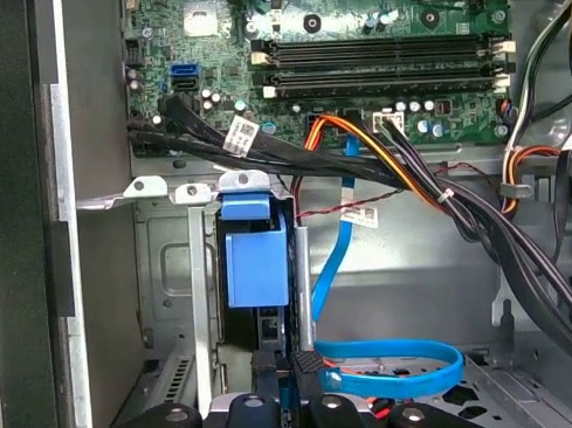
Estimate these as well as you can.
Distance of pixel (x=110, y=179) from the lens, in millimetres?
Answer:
248 mm
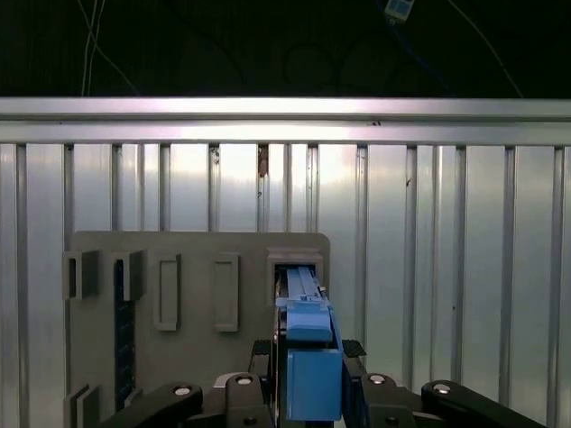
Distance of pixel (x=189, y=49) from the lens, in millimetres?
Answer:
1099 mm
